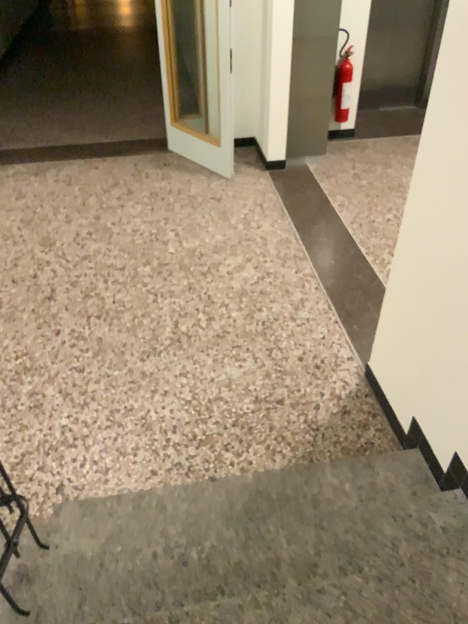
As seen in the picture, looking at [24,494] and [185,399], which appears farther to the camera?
[185,399]

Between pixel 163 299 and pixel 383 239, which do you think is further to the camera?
pixel 383 239

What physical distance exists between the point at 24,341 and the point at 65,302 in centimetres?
40

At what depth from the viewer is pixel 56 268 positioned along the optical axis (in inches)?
146

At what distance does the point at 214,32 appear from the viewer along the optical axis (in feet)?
14.5

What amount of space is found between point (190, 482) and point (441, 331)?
125cm

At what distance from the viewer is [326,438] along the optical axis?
255 cm

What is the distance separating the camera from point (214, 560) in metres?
1.77

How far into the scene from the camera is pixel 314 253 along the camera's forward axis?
3.82 metres

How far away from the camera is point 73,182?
4754 millimetres

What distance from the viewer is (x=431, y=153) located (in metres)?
1.93

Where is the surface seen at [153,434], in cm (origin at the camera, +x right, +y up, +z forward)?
(-40, -64, 261)

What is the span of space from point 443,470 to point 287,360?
1.09 metres

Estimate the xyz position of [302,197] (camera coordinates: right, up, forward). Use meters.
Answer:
(0.59, 0.93, 4.49)

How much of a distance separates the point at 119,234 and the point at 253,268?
113 cm

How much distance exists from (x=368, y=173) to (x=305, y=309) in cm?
221

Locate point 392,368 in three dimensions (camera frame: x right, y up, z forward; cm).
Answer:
(77, -30, 253)

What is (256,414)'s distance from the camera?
2691mm

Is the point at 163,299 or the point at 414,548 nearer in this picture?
the point at 414,548

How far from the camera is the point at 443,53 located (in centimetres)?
184

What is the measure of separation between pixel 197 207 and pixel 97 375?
1.97 meters

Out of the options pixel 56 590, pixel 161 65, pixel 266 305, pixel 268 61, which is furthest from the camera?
pixel 161 65

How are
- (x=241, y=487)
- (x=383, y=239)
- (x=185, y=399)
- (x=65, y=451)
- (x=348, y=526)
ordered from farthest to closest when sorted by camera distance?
(x=383, y=239)
(x=185, y=399)
(x=65, y=451)
(x=241, y=487)
(x=348, y=526)
